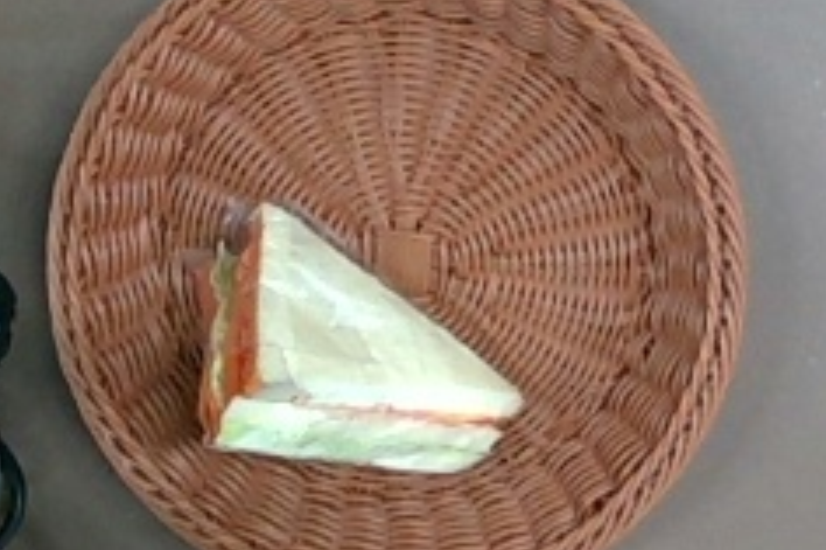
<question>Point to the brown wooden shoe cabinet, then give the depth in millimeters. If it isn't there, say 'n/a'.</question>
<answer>n/a</answer>
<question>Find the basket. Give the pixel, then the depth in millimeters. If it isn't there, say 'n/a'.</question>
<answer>(x=579, y=96), 593 mm</answer>
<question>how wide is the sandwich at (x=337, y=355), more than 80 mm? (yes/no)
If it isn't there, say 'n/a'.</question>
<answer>Yes.</answer>
